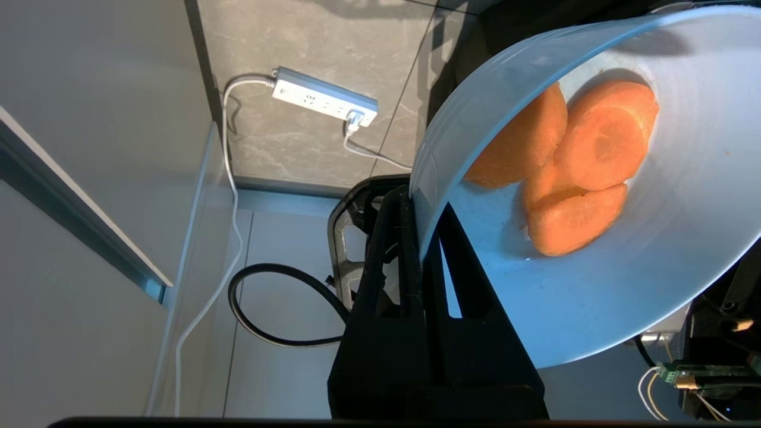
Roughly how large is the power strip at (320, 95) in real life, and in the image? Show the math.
Physical size: about 20.7 cm
Opposite edges: (275, 81), (376, 114)
Size in pixels = sqrt((376 - 275)^2 + (114 - 81)^2) = 106 px
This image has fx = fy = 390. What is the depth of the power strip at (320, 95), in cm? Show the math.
Depth = focal length * physical size / size in pixels = 390 * 20.7 / 106 = 76.2 cm
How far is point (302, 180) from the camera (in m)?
1.094
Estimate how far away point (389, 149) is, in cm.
95.8
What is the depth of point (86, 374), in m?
0.337
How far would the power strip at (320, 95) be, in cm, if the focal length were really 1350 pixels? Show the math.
Depth = focal length * physical size / size in pixels = 1350 * 20.7 / 106 = 263.6 cm
